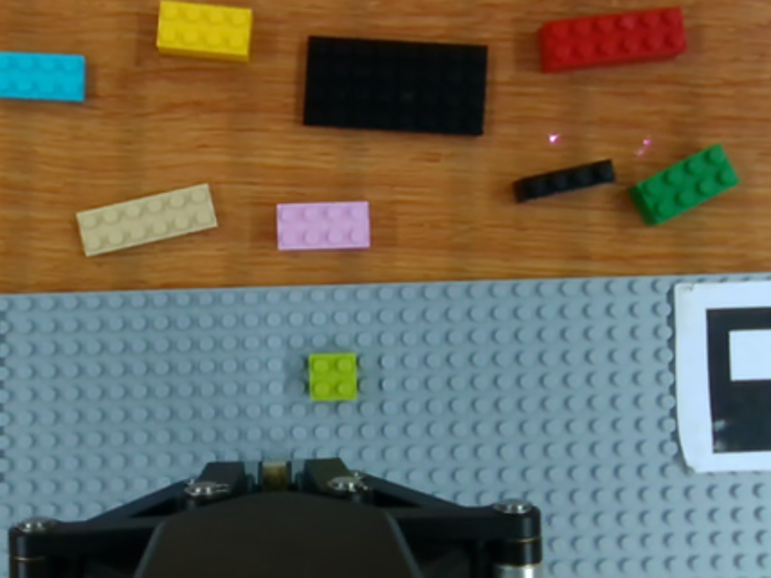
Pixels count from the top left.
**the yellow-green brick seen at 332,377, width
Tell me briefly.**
Best guess: 1.6 cm.

